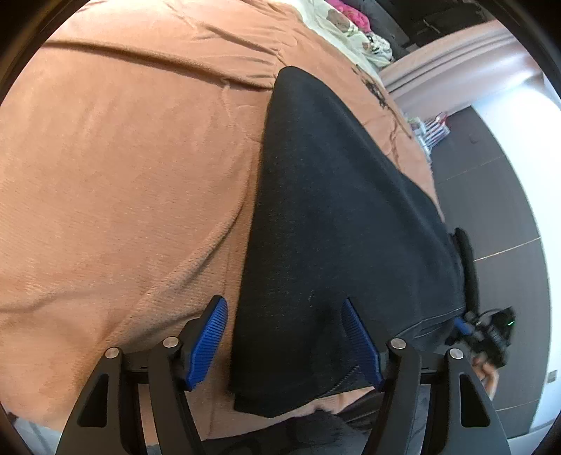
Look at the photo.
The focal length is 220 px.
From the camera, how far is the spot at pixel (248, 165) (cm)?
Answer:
14.5 cm
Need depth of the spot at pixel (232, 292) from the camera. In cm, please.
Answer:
11.3 cm
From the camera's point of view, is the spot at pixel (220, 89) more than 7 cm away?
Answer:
Yes
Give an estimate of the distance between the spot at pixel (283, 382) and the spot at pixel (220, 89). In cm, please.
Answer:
23.0 cm
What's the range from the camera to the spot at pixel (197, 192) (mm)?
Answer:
117 mm
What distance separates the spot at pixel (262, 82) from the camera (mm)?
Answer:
188 mm
